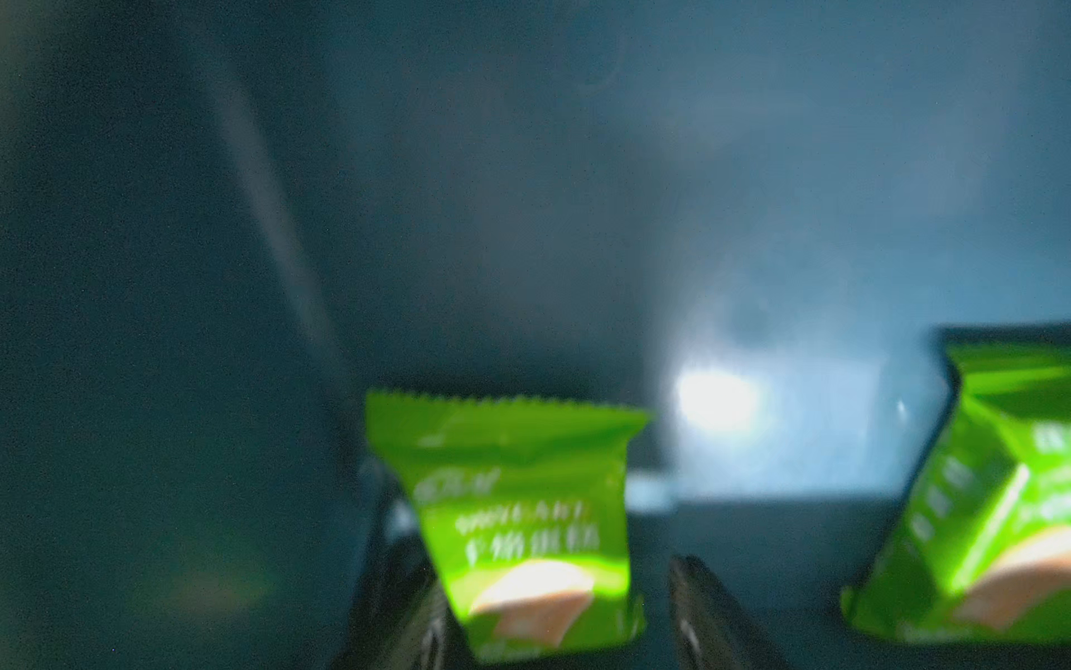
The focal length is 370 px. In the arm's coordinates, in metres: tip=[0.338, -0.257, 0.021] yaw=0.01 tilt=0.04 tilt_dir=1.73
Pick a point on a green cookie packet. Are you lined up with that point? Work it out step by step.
Green cookie packet: at (521, 521)
Where the gripper would land: (541, 556)
Offset right in the image ≈ -0.005 m
Offset up in the image ≈ 0.019 m
Image right, in the arm's axes = (cos(yaw), sin(yaw)) = (cos(0.01), sin(0.01)) = (1.000, 0.010)
Image up, in the arm's axes = (-sin(yaw), cos(yaw)) = (-0.010, 1.000)
Move = offset right · image right + offset up · image up = -0.005 · (1.000, 0.010) + 0.019 · (-0.010, 1.000) = (-0.005, 0.019) m
Goal = tip + move = (0.338, -0.257) + (-0.005, 0.019) = (0.333, -0.238) m
Distance to move = √((-0.005)² + 0.019²) = 0.01965 m
Lined up (within 0.02 m)? 0.01965 < 0.02, so yes
